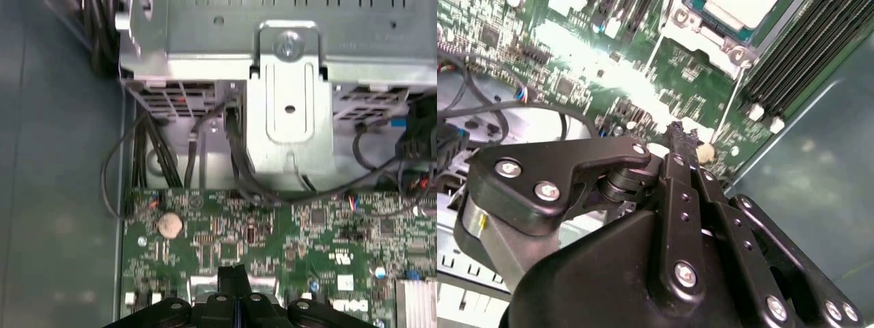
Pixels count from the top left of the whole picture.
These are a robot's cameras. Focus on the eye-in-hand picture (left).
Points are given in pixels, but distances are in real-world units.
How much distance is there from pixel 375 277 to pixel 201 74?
0.693 ft

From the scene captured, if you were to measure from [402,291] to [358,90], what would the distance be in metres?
0.165

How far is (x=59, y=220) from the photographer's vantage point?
142 mm

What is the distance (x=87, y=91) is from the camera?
16.9 cm

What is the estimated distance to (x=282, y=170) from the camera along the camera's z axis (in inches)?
5.82

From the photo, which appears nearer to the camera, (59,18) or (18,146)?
(18,146)

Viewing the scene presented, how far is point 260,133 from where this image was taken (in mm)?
150

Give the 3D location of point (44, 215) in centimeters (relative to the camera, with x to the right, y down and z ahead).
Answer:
(-8.4, 2.3, 13.0)

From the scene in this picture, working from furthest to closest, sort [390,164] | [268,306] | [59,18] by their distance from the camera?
1. [390,164]
2. [59,18]
3. [268,306]

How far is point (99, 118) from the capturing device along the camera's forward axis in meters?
0.187

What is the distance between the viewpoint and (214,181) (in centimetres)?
24.4

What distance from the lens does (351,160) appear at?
243mm

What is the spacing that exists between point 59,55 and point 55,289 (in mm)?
122

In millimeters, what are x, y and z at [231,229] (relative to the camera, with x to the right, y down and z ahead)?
(12, 52, 226)

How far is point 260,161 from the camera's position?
0.148 m

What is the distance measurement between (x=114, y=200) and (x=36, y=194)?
0.088 m

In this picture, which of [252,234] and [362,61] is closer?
[362,61]

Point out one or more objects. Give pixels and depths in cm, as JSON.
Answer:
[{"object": "motherboard", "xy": [274, 232], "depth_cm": 22.6}]
